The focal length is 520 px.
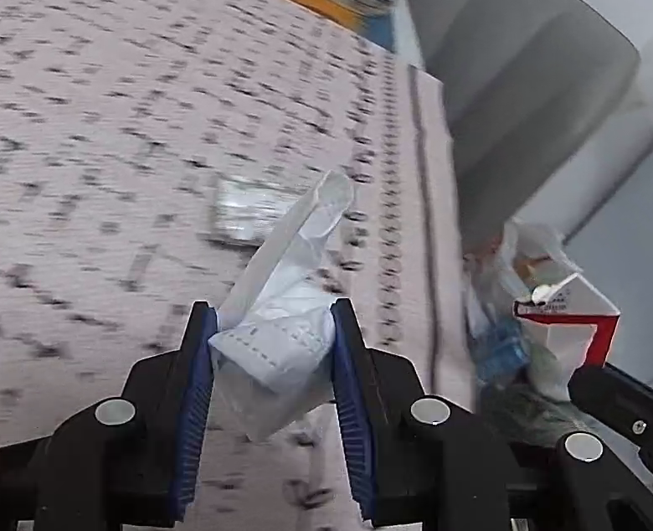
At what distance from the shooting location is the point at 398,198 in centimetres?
33.4

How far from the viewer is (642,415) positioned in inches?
6.25

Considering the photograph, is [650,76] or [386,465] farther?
[650,76]

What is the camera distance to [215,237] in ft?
0.773

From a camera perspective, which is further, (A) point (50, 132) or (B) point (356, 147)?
(B) point (356, 147)

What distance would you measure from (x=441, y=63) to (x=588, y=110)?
32.6 cm

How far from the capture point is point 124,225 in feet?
0.699

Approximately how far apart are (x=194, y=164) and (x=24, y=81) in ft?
0.352

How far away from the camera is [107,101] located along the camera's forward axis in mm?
254

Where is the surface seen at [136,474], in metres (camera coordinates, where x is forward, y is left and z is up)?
(0.068, 0.027, -0.032)

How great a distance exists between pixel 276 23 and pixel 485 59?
0.529 metres

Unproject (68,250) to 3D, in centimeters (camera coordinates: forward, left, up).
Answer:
(19.1, 10.4, 0.4)

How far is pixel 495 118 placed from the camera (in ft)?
2.570

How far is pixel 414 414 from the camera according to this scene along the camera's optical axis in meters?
0.081

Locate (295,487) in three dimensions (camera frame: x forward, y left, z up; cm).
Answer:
(18.1, 0.9, -8.4)

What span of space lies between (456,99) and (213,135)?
2.233 ft

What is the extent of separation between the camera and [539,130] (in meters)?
0.683

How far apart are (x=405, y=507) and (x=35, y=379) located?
0.457 feet

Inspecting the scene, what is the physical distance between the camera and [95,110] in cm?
24.6

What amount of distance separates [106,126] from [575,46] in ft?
2.378

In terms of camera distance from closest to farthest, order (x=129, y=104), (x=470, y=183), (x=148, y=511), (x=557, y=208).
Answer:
1. (x=148, y=511)
2. (x=129, y=104)
3. (x=470, y=183)
4. (x=557, y=208)

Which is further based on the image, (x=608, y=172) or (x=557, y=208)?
(x=557, y=208)

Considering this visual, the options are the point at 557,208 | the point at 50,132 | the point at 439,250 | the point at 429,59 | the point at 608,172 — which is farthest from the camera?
the point at 557,208
